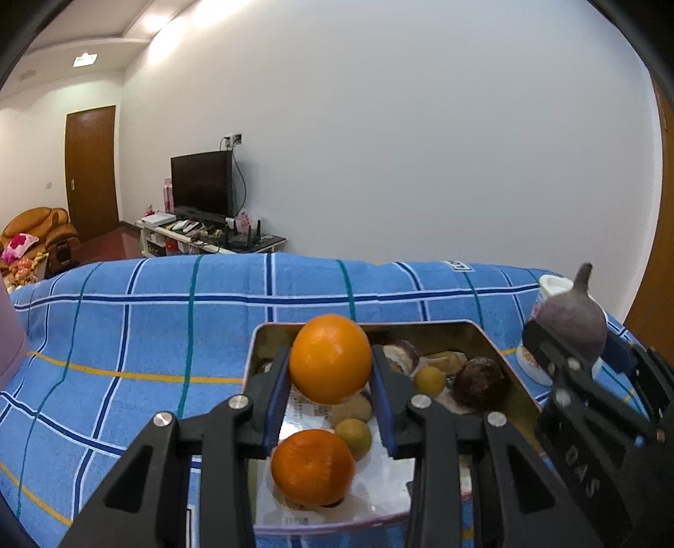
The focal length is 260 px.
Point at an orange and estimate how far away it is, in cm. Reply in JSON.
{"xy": [331, 360], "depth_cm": 9.4}
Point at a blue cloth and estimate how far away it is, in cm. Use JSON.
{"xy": [132, 343], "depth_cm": 19.4}
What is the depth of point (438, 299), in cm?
26.1
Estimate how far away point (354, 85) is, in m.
0.96
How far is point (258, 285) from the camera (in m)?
0.24
